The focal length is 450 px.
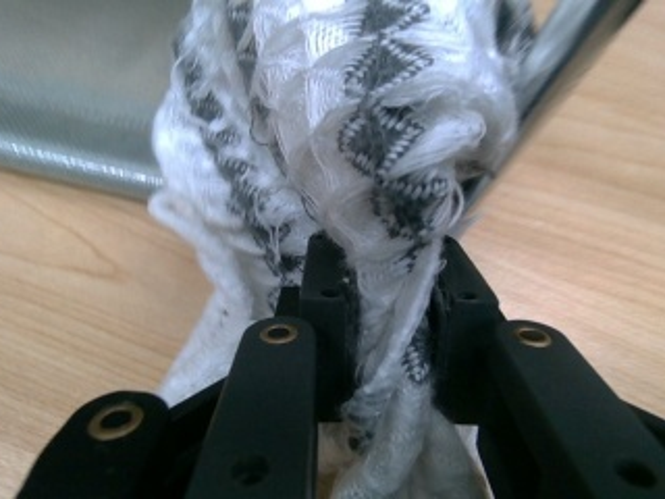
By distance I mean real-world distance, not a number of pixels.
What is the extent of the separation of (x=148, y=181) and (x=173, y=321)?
0.04 metres

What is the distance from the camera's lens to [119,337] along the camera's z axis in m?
0.11

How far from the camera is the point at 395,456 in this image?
77 mm

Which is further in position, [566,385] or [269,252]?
[269,252]

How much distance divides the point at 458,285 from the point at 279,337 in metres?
0.03

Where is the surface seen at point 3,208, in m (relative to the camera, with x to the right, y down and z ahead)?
(-0.087, -0.011, 0.121)

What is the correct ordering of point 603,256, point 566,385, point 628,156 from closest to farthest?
point 566,385, point 603,256, point 628,156

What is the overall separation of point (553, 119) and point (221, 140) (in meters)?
0.13

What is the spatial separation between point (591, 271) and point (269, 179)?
106mm

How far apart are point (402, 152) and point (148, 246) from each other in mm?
78

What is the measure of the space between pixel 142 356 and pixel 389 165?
2.94 inches

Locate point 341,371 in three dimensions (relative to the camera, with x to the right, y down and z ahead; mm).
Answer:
(2, 21, 79)

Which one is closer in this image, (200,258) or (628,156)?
(200,258)

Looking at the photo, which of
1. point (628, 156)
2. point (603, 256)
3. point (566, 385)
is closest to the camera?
point (566, 385)

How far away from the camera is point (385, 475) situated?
0.08 metres

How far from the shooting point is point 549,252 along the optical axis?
138mm

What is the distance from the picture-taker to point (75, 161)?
131 millimetres

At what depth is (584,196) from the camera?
0.15m

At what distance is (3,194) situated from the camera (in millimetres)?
123

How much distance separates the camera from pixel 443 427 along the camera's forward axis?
0.08m

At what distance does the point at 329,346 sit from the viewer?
0.258ft

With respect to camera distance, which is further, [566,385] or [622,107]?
[622,107]

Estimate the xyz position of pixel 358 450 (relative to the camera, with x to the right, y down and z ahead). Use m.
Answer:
(0.005, 0.036, 0.081)
